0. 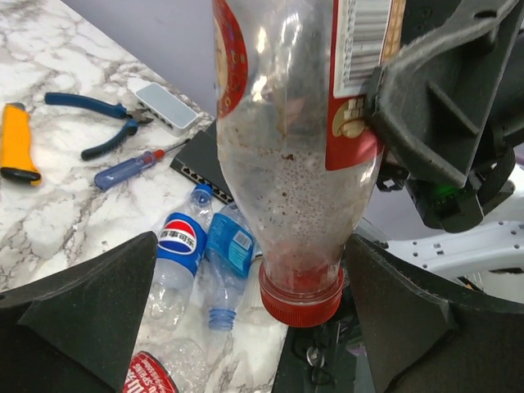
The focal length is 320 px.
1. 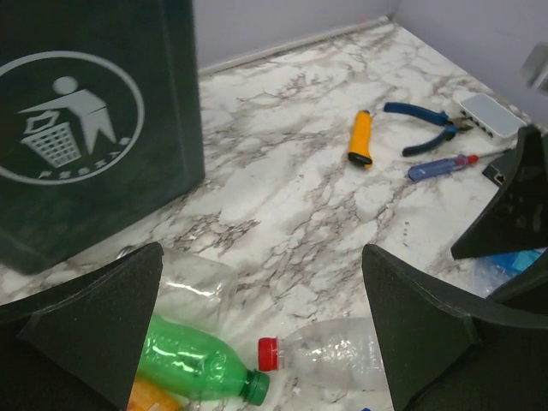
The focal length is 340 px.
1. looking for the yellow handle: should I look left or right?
right
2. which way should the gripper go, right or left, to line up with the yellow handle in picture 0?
left
